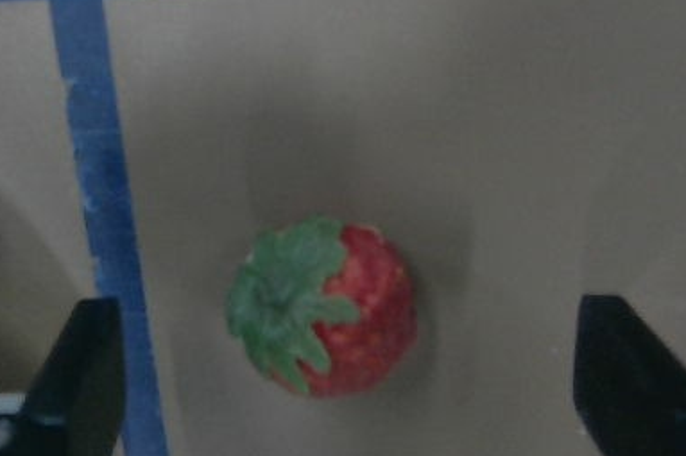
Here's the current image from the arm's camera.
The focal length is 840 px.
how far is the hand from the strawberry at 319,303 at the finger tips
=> approximately 27 millimetres
